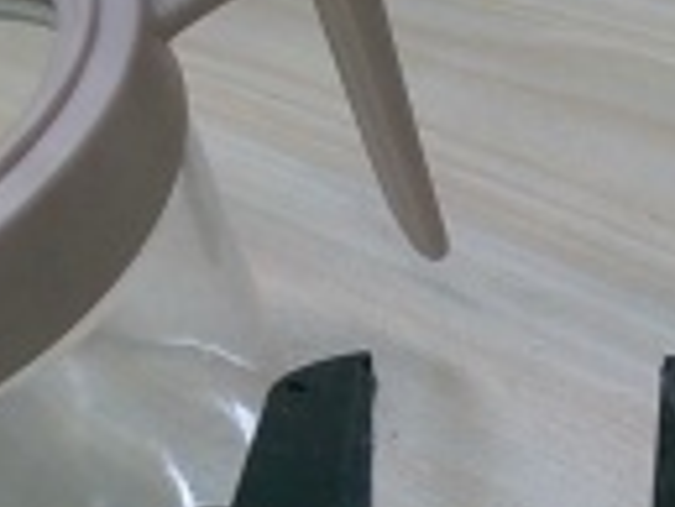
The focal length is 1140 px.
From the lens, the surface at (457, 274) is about 8.5 in away.
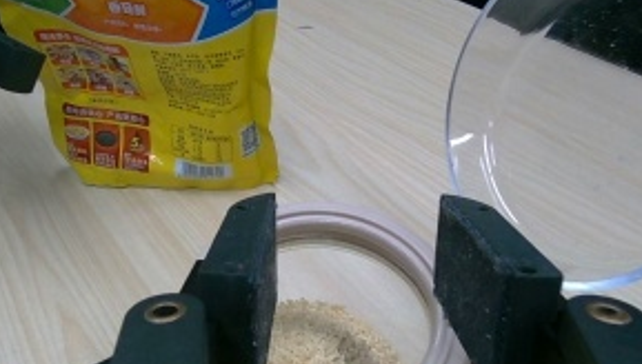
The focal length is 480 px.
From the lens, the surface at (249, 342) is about 2.9 in away.
